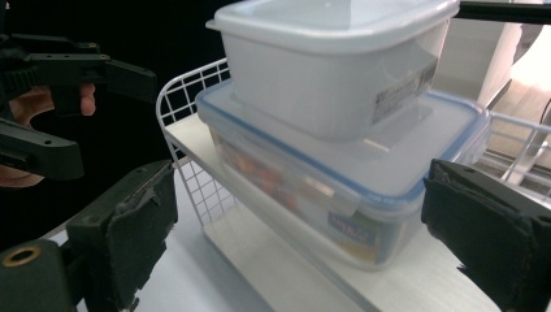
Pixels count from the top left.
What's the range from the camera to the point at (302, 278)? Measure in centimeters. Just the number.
36.9
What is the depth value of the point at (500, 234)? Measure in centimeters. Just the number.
6.7
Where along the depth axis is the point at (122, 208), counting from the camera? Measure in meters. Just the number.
0.067
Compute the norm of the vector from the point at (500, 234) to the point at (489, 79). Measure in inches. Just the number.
66.4
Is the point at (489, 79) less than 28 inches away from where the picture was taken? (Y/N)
N
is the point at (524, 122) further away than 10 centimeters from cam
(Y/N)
Y
